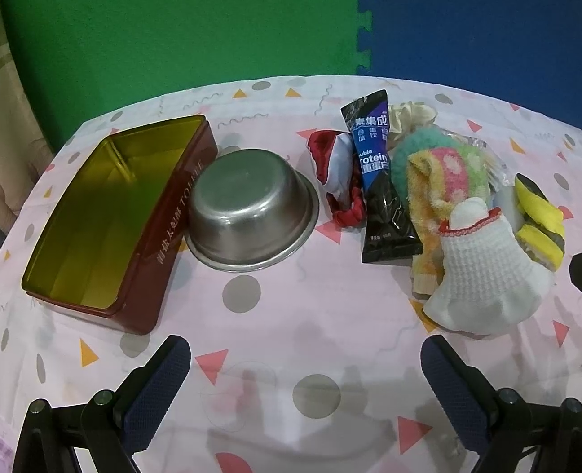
Compare the depth of the spot at pixel (117, 86) and the tin at (97, 218). Which is farther?
Options: the spot at pixel (117, 86) | the tin at (97, 218)
the spot at pixel (117, 86)
What's the distance between the tin at (97, 218) and the spot at pixel (395, 124)?
Options: 367 mm | 643 mm
367 mm
Give me the range from the camera to the spot at pixel (307, 399).
Options: 766 mm | 351 mm | 161 mm
161 mm
What's the extra depth of the spot at pixel (517, 113) beyond the spot at pixel (328, 342)?
Options: 602 mm | 82 mm | 159 mm | 309 mm
159 mm
